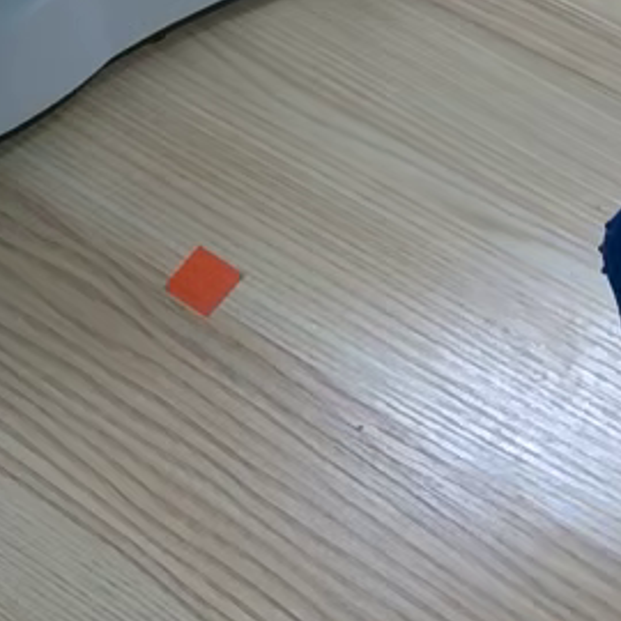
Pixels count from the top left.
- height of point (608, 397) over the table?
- It's 0 millimeters up.
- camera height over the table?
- The camera is at 281 millimeters.
